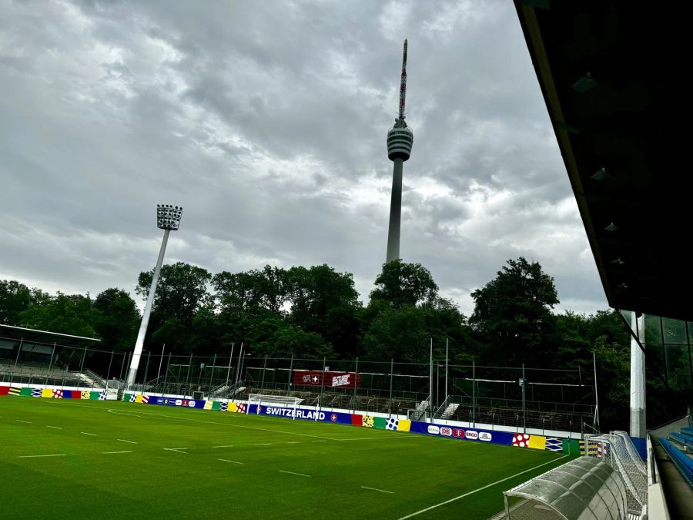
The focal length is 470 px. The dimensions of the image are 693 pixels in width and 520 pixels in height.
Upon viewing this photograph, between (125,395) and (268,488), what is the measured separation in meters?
46.9

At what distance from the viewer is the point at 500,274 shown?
58.9 metres

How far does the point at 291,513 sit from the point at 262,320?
67.0 metres

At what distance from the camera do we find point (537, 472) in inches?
683

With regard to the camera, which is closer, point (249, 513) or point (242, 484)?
point (249, 513)

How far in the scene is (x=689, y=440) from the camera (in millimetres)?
15742

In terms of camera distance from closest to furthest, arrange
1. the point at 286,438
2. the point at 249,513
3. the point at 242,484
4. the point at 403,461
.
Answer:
the point at 249,513 → the point at 242,484 → the point at 403,461 → the point at 286,438

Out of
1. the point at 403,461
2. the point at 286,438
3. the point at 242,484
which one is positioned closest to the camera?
the point at 242,484

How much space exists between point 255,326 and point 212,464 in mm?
61992

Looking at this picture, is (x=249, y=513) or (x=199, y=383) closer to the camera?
(x=249, y=513)

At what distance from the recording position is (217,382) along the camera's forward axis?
2384 inches

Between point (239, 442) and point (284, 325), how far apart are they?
178 feet

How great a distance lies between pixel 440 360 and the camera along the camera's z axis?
5712 centimetres

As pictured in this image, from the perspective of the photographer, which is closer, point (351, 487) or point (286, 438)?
point (351, 487)

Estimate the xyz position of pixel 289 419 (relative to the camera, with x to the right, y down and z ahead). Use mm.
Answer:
(-4805, 13350, 39219)

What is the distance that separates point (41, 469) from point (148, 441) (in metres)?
7.04

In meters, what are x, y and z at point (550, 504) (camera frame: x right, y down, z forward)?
(2.08, 2.50, 4.77)

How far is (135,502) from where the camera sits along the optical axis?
858cm

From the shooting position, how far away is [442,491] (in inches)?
474

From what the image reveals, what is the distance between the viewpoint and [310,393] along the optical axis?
166ft

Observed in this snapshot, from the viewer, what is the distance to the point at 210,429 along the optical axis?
24312 millimetres

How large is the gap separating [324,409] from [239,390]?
15.1m

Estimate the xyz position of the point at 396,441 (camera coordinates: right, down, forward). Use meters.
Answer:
(2.69, 9.85, 25.39)
